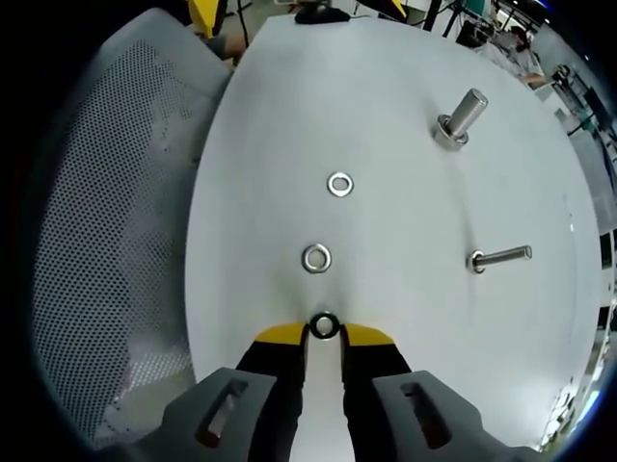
I'd like to know the distance between the point at x=237, y=281 and the end washer at x=325, y=326.
=> 6.4 cm
How far away does the point at x=237, y=281 sit from the point where this was shot?
=> 12.6 cm
The end washer at x=325, y=326 — depth?
=> 11.9 cm
